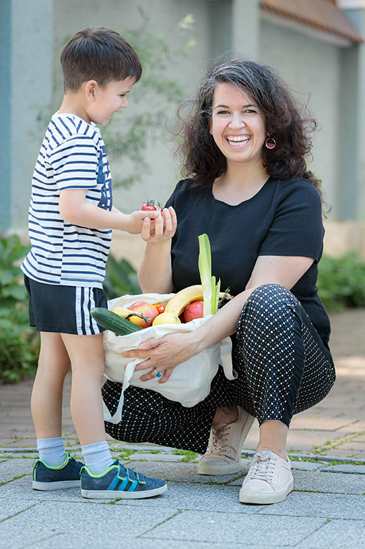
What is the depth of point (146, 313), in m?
4.446
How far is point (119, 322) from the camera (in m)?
4.031
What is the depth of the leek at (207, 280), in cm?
438.9
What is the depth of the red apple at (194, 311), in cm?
448.5
